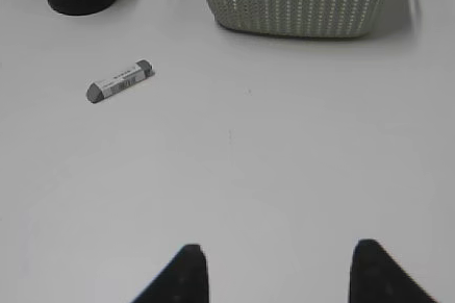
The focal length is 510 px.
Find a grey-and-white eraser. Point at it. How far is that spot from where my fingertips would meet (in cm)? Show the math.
Where the fingertips would meet: at (282, 283), depth ~ 12.1 cm
Grey-and-white eraser: at (103, 89), depth ~ 46.4 cm
Forward = object depth - fingertip depth = 46.4 - 12.1 = 34.3 cm
Right of the fingertips ~ -16.5 cm
Down from the fingertips ~ -10.5 cm
Straight-line distance = sqrt(forward**2 + right**2 + down**2) = sqrt(34.3**2 + (-16.5)**2 + (-10.5)**2) = 39.5 cm
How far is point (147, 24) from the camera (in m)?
0.55
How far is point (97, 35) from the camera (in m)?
0.53
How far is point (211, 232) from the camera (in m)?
0.39
